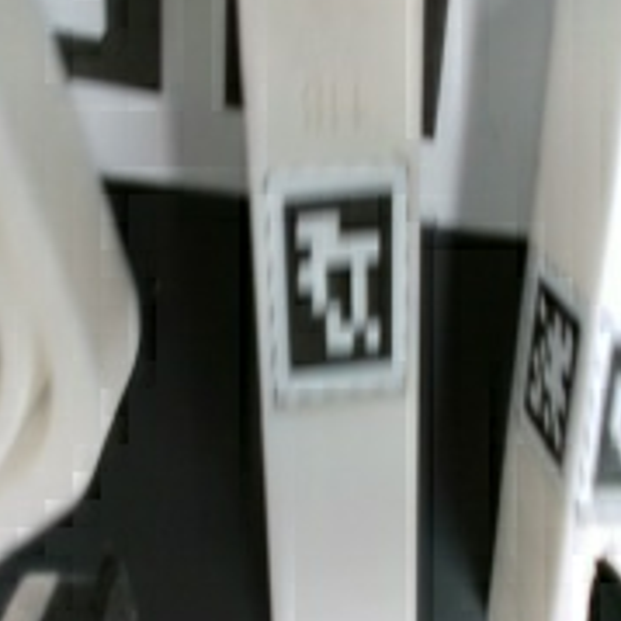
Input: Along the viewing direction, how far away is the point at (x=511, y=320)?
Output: The point at (x=511, y=320) lies at roughly 5.4 in from the camera.
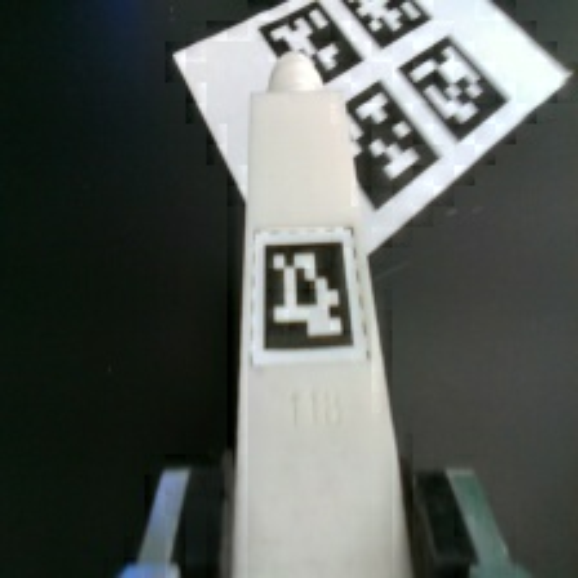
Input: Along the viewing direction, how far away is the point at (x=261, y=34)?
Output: The point at (x=261, y=34) lies at roughly 9.7 in from the camera.
